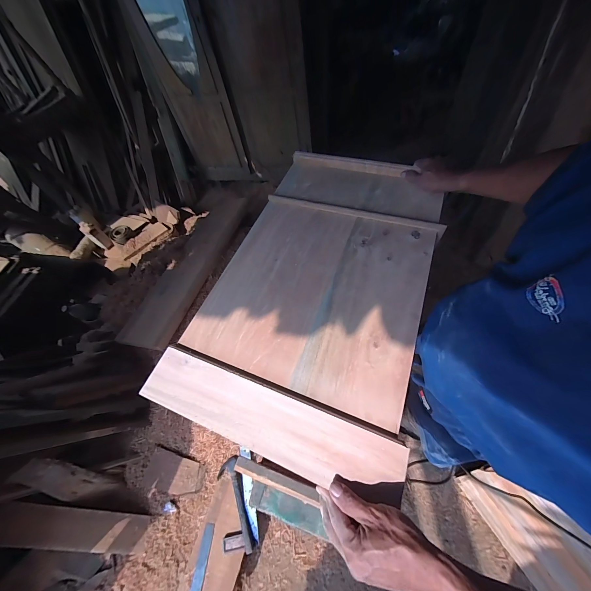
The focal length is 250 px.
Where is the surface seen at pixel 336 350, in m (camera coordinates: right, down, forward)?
(0.071, 0.095, 0.434)

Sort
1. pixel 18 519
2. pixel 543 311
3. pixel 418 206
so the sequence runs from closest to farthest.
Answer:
1. pixel 543 311
2. pixel 418 206
3. pixel 18 519

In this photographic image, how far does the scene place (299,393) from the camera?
40.5 cm

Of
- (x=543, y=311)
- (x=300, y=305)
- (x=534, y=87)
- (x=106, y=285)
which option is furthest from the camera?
(x=106, y=285)

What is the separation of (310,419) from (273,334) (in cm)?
15.5

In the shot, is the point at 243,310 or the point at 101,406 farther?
the point at 101,406

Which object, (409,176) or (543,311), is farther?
(409,176)

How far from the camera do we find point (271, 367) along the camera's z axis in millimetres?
432

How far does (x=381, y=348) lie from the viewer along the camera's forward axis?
1.395 feet

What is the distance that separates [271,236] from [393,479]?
1.624ft

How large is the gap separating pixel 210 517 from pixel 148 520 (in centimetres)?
31.0

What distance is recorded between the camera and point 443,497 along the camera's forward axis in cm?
106.0

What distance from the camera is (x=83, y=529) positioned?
0.94 meters

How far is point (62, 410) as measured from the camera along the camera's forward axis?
0.77m

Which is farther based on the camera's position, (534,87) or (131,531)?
(534,87)

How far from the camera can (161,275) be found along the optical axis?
134.7cm

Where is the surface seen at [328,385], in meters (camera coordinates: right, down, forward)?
(0.054, 0.143, 0.405)

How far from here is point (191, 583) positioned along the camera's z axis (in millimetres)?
864

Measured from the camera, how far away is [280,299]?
498mm

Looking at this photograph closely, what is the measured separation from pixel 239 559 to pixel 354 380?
3.221 ft

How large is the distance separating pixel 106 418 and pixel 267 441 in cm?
85.5

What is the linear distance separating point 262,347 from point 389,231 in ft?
1.21

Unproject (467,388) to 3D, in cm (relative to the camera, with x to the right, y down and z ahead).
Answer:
(22.1, 11.9, 32.6)
